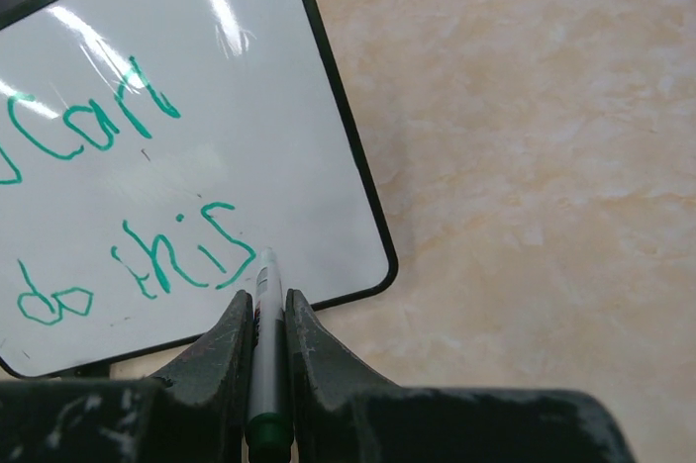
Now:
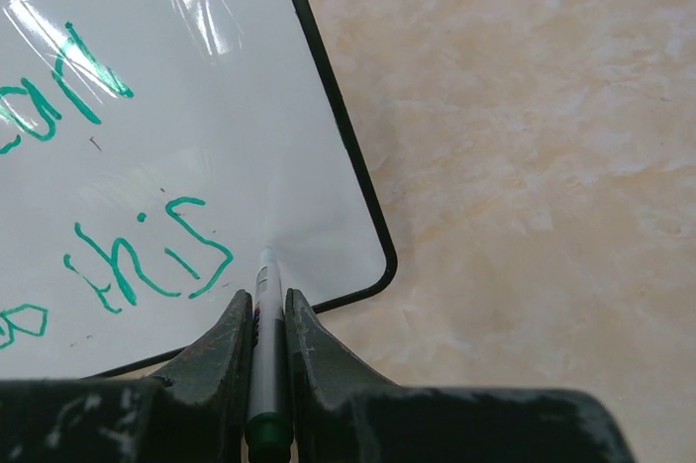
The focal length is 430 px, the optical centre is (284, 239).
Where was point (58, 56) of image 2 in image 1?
[121, 83]
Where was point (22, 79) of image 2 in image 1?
[89, 100]
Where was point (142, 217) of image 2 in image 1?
[180, 217]
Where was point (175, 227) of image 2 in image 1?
[208, 227]
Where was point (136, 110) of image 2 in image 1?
[181, 127]
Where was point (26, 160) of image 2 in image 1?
[87, 166]
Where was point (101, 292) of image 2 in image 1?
[140, 280]
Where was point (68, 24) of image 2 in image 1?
[131, 57]
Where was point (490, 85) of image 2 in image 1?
[495, 110]
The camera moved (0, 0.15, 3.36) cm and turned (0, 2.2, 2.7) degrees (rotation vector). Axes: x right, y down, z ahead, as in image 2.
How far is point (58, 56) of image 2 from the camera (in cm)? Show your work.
Match in image 1: (121, 83)
Lens distortion: small
With the camera's turn undone = (121, 83) rotated by (0, -2.2, -2.7) degrees = (94, 89)
Disparity in x = 94 - 58 = 36 px
Pixels from centre = 94 - 284 = -190 px
Depth = (focal length × move right - pixels from centre × move ahead) / disparity = (430 × 0 - (-190) × 3.36) / 36 = (0 - (-638.4)) / 36 = 638.4 / 36 = 17.7 cm
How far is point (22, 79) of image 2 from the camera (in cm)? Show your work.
Match in image 1: (89, 100)
Lens distortion: small
With the camera's turn undone = (89, 100) rotated by (0, -2.2, -2.7) degrees = (62, 107)
Disparity in x = 62 - 22 = 40 px
Pixels from centre = 62 - 284 = -222 px
Depth = (focal length × move right - pixels from centre × move ahead) / disparity = (430 × 0 - (-222) × 3.36) / 40 = (0 - (-745.92)) / 40 = 745.92 / 40 = 18.6 cm
